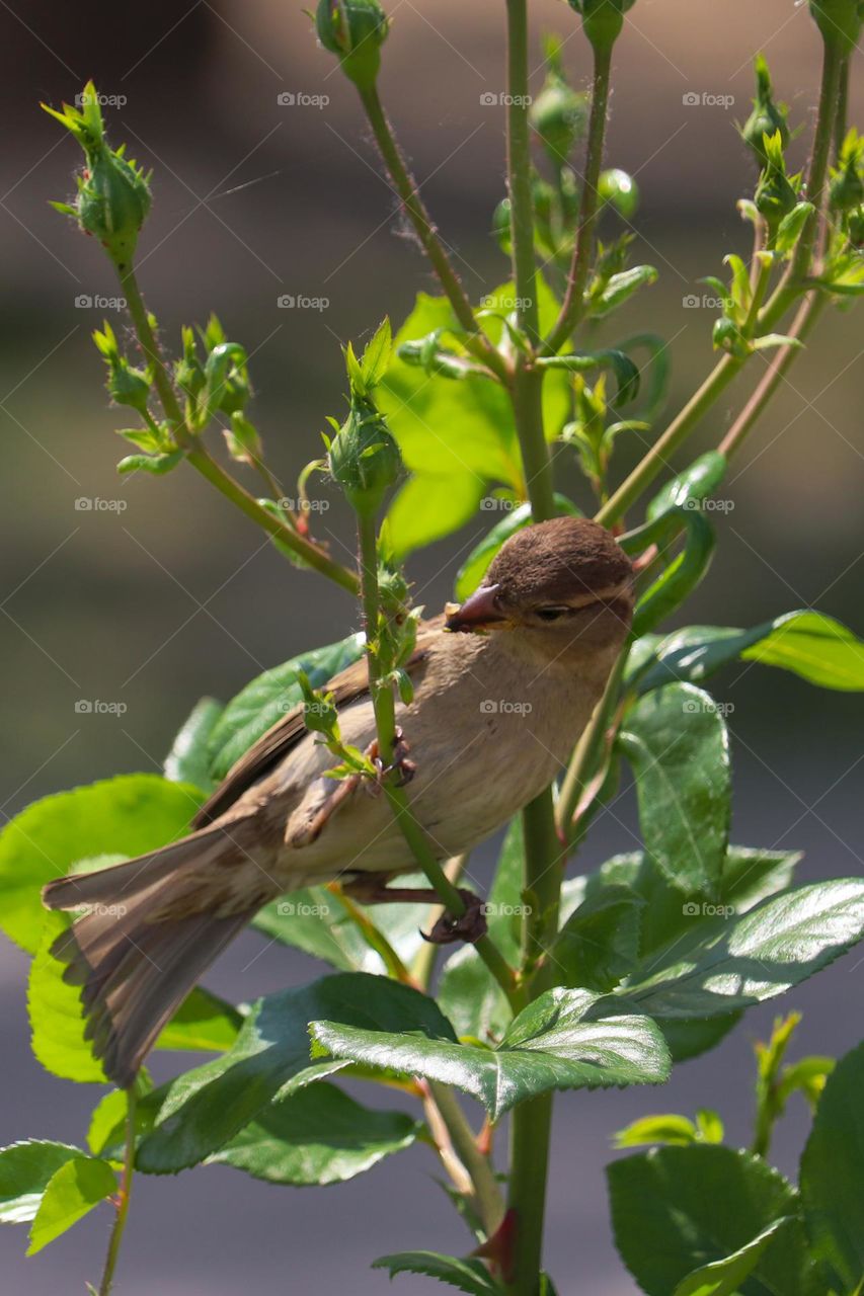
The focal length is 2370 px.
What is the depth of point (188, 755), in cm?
51.9
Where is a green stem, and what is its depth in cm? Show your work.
Position in the image: (388, 746)
Endpoints: (361, 513), (513, 1007)
Size in the image = √((513 − 361)² + (1007 − 513)²) = 517 px
True size ≈ 8.7 cm
Distance = focal length × true size / size in the image = 2370 × 8.7 / 517 = 39.9 cm
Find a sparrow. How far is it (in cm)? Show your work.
Position in the image: (349, 833)
Endpoints: (84, 994), (629, 574)
Size in the image = √((629 − 84)² + (994 − 574)²) = 688 px
True size ≈ 14.8 cm
Distance = focal length × true size / size in the image = 2370 × 14.8 / 688 = 51.0 cm
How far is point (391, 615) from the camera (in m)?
0.384
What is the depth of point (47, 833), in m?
0.475
